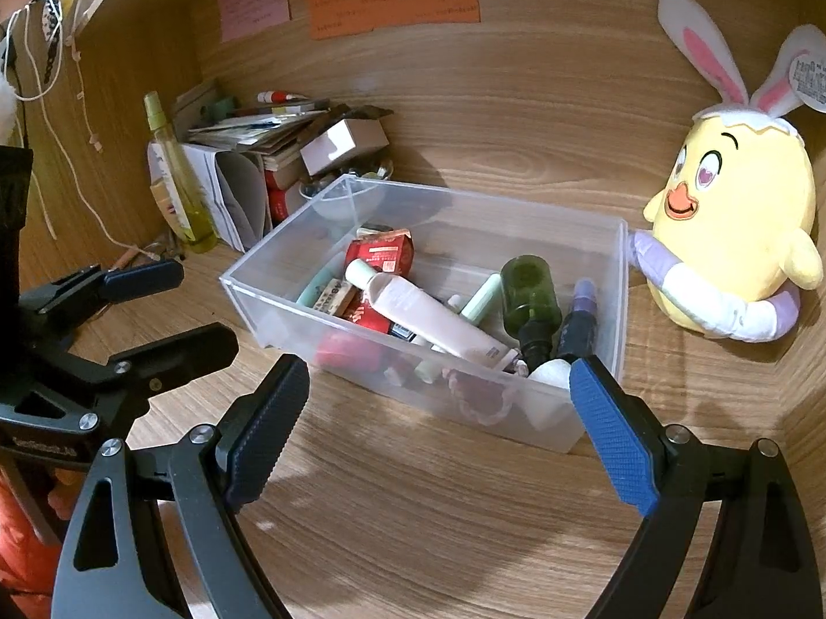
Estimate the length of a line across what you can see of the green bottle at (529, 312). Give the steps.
Real size ≈ 4.0 cm
Endpoints: (502, 320), (558, 304)
Size in the image = sqrt((558 - 502)^2 + (320 - 304)^2) = 58 px
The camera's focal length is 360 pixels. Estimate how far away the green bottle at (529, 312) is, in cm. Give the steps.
Distance = focal length * real size / size in the image = 360 * 4.0 / 58 = 24.8 cm
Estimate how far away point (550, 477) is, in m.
0.17
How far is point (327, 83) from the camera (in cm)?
38.5
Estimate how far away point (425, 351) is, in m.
0.17
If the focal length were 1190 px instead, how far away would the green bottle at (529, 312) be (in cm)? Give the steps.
Distance = focal length * real size / size in the image = 1190 * 4.0 / 58 = 82.1 cm
